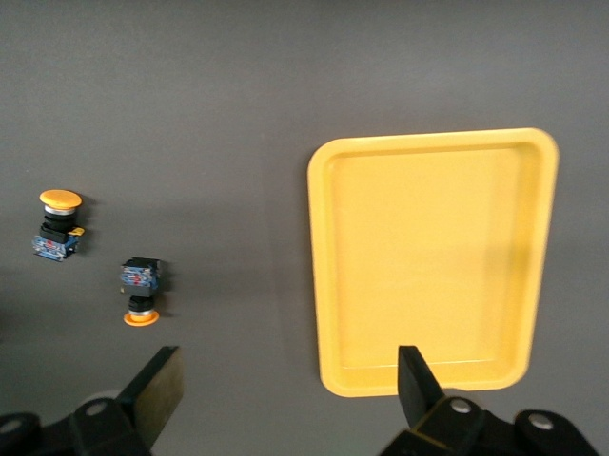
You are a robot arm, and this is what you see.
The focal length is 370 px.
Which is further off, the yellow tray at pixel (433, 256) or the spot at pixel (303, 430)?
The farther one is the spot at pixel (303, 430).
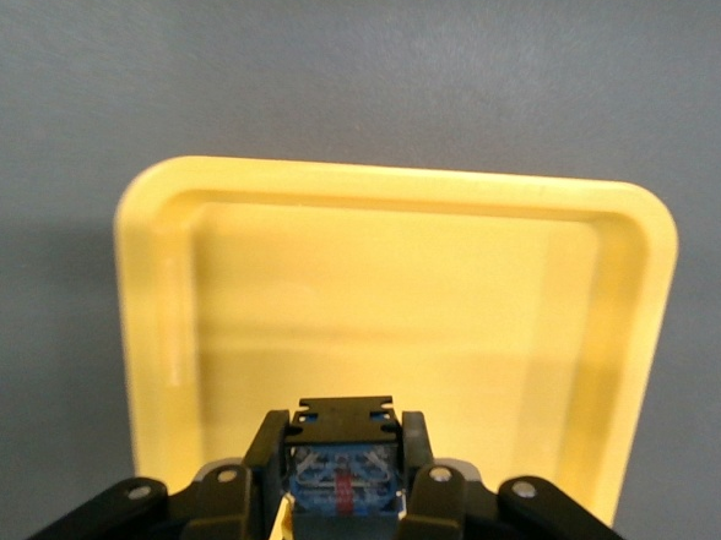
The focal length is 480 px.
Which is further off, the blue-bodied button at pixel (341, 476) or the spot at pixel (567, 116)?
The farther one is the spot at pixel (567, 116).
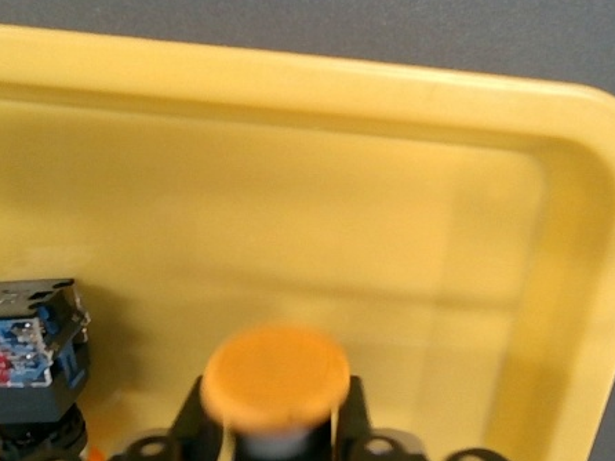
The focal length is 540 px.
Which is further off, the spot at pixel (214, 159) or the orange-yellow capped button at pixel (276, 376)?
The farther one is the spot at pixel (214, 159).
